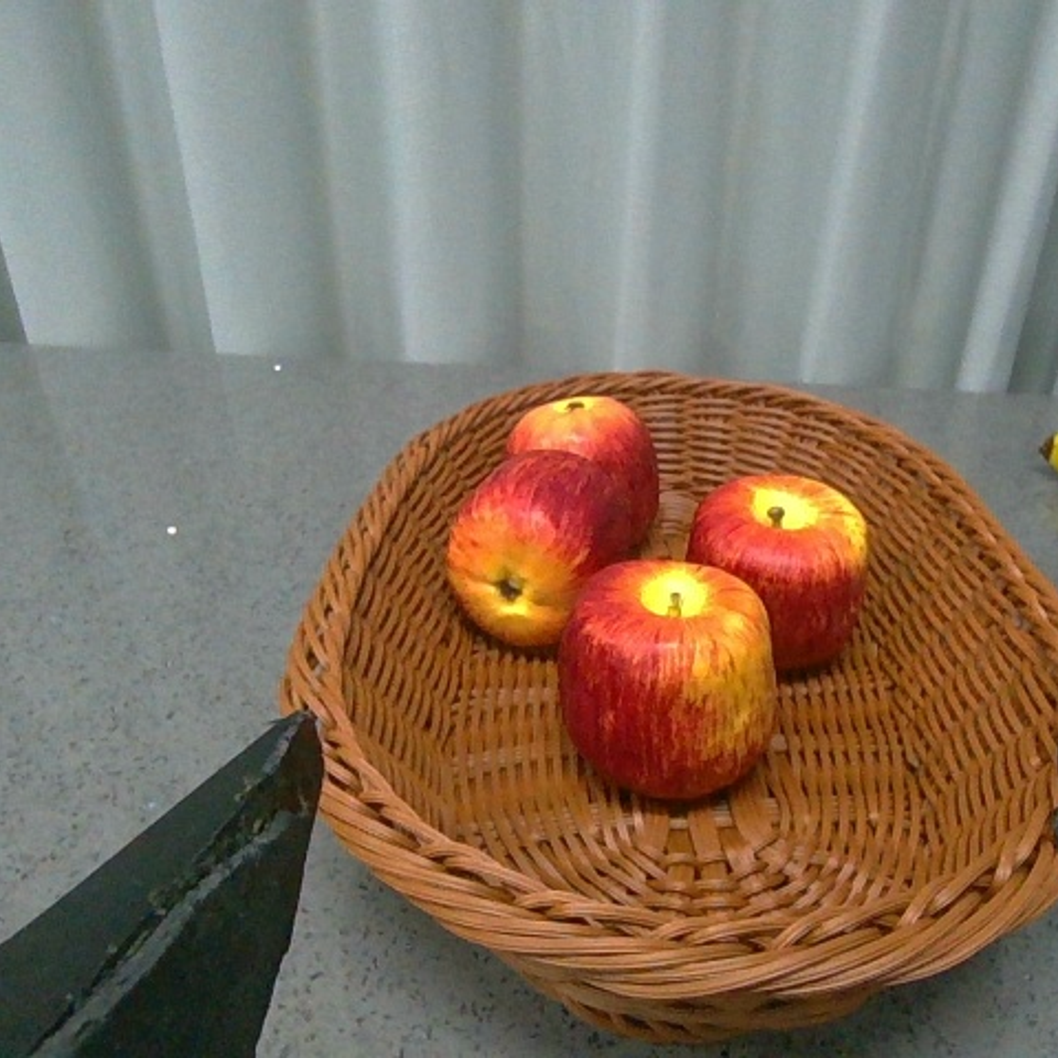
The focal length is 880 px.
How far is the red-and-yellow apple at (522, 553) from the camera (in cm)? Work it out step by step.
Actual span ≈ 7.3 cm
Opposite edges: (473, 618), (593, 463)
Span in pixels = √((593 - 473)² + (618 - 463)²) = 196 px
Depth = focal length × actual span / span in pixels = 880 × 7.3 / 196 = 32.8 cm
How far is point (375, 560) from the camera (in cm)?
30.5
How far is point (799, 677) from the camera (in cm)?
33.3
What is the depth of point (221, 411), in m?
0.572
